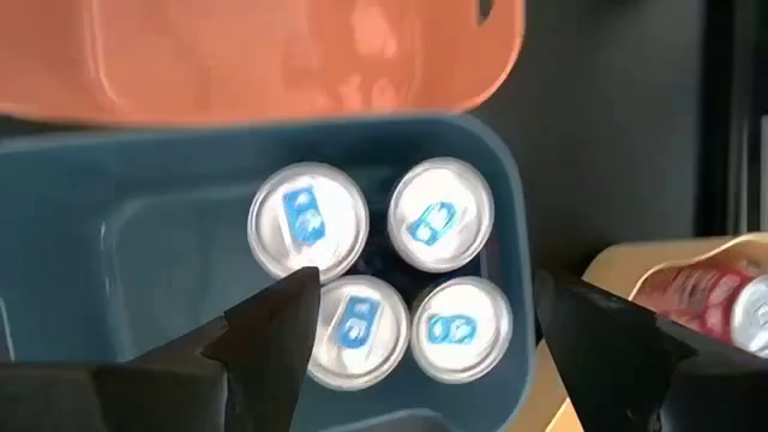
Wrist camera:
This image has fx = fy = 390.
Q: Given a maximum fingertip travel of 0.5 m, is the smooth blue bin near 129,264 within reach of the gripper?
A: yes
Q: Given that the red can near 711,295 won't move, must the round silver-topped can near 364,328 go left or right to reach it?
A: right
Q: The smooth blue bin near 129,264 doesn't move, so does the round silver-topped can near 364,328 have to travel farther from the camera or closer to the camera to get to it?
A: farther
